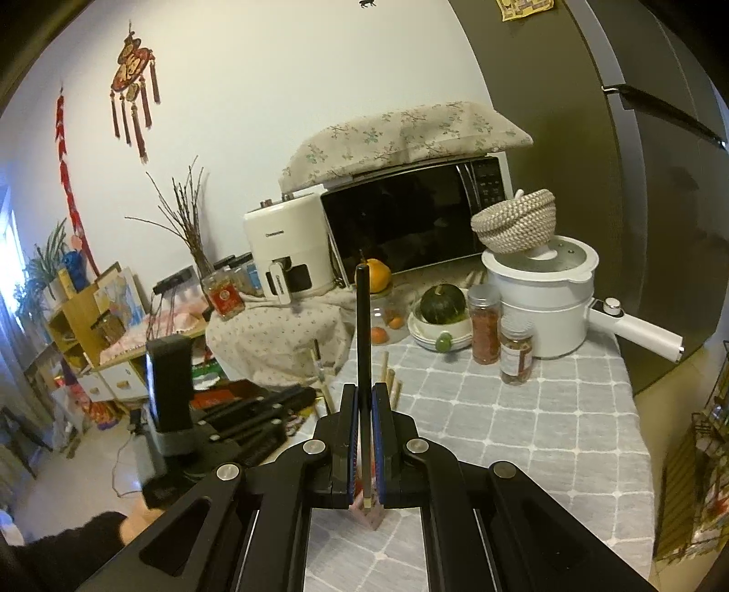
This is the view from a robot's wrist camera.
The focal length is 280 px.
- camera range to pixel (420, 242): 64.9 cm
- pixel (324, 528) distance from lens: 30.6 cm
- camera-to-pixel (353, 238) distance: 64.7 cm
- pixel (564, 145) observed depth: 46.3 cm
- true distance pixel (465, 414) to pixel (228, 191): 102.1 cm
